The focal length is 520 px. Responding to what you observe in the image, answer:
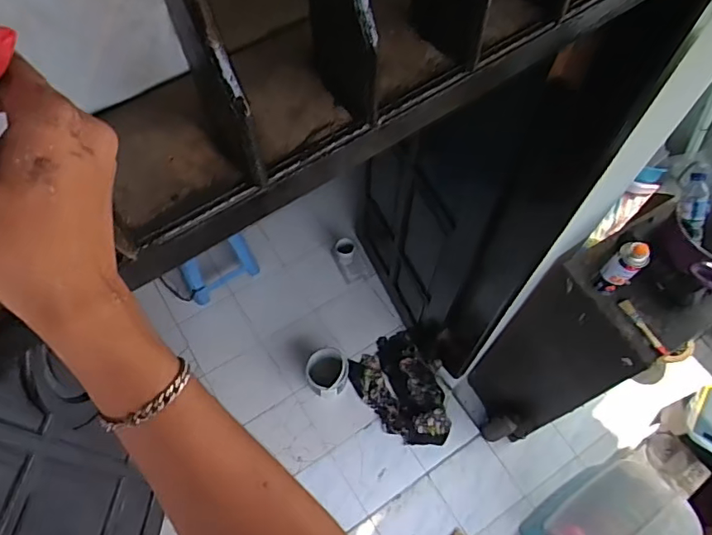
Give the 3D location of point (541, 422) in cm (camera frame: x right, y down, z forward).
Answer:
(74.3, 62.4, 209.7)

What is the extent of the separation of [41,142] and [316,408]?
2.140 meters

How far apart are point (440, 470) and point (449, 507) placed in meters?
0.151

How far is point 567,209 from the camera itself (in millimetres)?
1205

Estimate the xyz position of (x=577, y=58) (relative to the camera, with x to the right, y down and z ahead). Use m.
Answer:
(0.482, -0.455, 1.132)

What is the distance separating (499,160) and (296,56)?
102.6cm

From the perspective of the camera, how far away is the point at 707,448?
1.880 meters

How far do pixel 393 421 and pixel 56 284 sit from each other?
7.229 ft

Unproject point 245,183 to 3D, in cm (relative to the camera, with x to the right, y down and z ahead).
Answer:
(-8.2, -6.3, 38.7)

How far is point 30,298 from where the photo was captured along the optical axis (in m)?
0.215

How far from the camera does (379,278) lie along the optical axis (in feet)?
8.359

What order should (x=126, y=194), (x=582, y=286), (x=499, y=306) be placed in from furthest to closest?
(x=499, y=306)
(x=582, y=286)
(x=126, y=194)

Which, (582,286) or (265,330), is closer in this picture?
(582,286)

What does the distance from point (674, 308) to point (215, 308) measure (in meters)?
1.985

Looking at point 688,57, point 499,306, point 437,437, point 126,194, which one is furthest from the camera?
point 437,437

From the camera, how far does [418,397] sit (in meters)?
2.314

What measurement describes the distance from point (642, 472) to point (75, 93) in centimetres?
210.6

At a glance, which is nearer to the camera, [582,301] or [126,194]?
[126,194]

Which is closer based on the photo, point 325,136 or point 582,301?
point 325,136

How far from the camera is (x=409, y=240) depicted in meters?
2.006

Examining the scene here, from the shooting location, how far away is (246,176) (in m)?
0.388

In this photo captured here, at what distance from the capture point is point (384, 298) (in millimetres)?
2533

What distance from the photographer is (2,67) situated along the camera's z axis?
217 mm
